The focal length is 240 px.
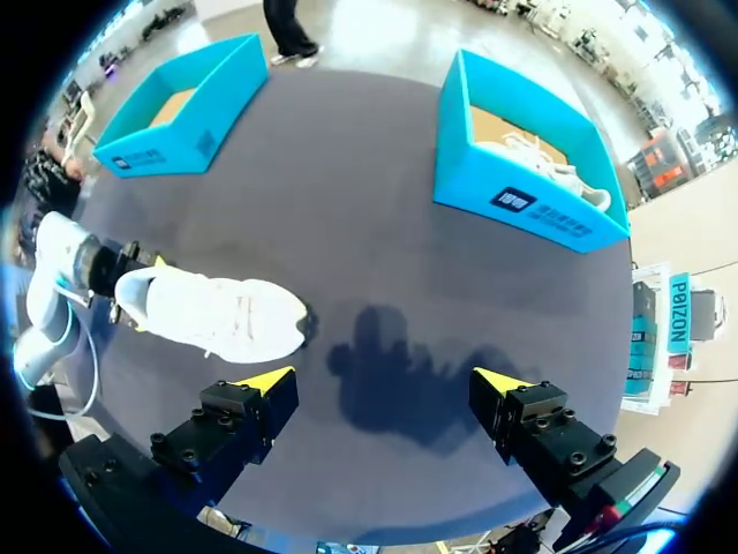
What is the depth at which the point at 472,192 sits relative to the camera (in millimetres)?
311

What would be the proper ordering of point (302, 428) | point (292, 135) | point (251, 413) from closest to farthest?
point (251, 413), point (302, 428), point (292, 135)

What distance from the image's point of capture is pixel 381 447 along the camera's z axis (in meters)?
0.295

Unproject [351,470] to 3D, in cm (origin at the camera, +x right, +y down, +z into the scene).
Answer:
(-5.1, 27.9, 28.2)

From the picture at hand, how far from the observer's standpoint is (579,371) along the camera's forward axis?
0.361 meters

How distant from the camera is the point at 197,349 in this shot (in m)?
0.277

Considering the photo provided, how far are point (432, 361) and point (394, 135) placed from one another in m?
0.378

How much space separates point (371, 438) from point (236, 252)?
333mm

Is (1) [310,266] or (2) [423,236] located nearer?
(1) [310,266]

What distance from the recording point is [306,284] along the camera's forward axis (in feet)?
1.039

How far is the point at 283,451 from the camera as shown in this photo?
0.273 meters

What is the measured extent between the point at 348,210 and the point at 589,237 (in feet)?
1.411

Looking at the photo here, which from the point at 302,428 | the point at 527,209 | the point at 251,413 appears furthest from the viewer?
the point at 527,209

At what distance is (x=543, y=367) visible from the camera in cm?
34.9

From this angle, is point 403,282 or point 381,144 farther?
point 381,144

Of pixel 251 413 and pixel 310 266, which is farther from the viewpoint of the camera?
pixel 310 266

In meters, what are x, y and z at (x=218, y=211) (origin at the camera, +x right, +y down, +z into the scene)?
(-0.269, -0.116, 0.312)

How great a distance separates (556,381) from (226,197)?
26.26 inches

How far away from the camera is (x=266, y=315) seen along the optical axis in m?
0.239

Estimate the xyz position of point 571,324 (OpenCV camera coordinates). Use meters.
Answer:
(0.365, 0.081, 0.370)

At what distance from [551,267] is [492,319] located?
173 millimetres

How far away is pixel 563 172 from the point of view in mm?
293

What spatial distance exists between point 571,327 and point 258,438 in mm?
512
